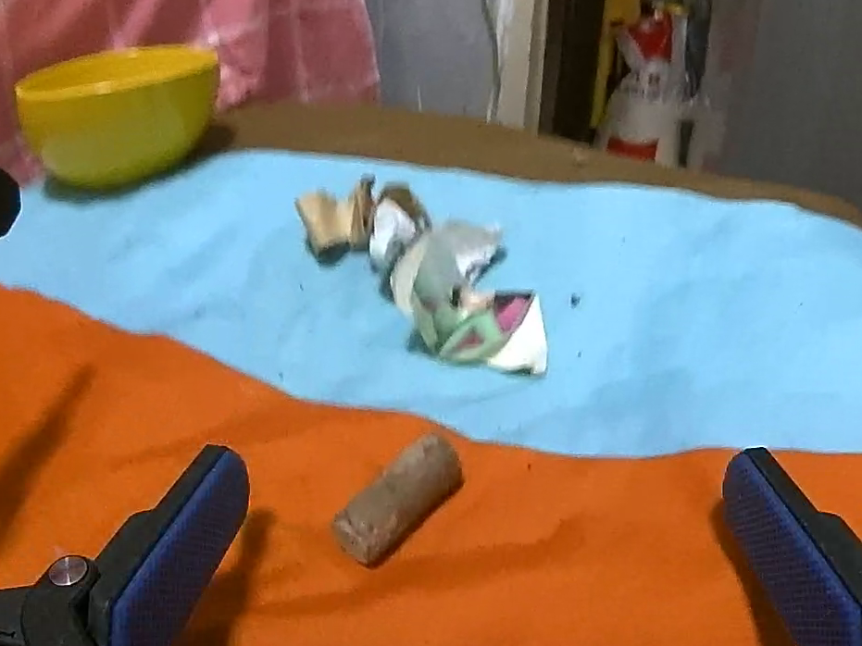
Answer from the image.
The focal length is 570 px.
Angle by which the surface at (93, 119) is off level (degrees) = 78
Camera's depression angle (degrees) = 39
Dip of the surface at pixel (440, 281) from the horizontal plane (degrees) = 68
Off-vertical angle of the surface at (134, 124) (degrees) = 16
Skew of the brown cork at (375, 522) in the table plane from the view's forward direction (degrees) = 42
